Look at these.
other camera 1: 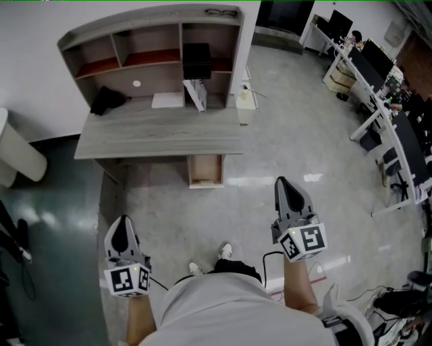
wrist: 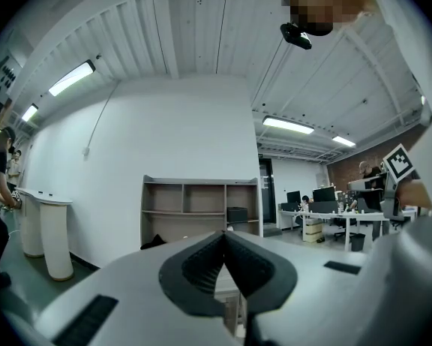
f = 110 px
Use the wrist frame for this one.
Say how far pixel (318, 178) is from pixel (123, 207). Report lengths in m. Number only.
6.40
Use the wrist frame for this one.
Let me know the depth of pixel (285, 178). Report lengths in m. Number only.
3.97
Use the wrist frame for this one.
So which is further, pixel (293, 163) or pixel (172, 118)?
pixel (293, 163)
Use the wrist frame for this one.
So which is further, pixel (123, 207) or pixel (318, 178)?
pixel (318, 178)
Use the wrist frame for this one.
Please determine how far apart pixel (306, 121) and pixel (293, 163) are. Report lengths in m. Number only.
2.29
